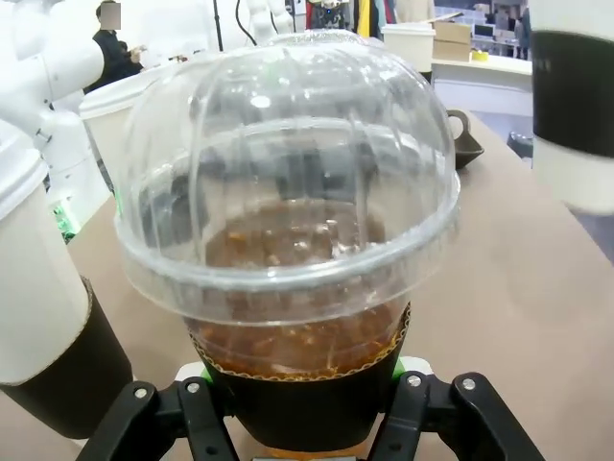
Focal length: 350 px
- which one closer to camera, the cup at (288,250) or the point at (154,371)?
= cup at (288,250)
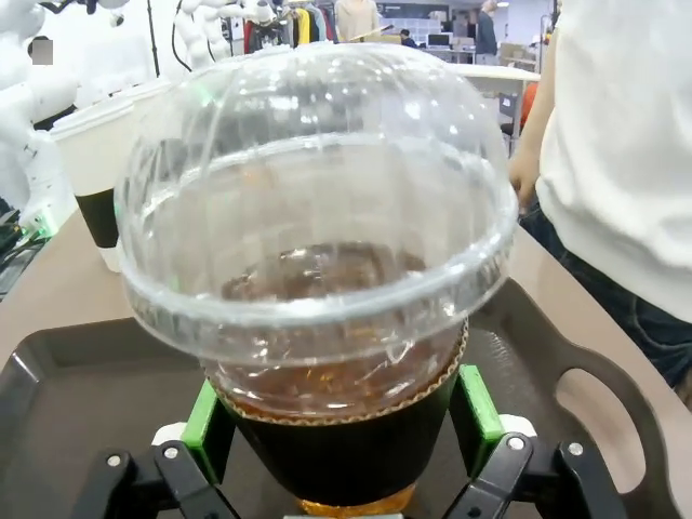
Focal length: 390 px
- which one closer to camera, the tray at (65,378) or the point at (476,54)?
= tray at (65,378)
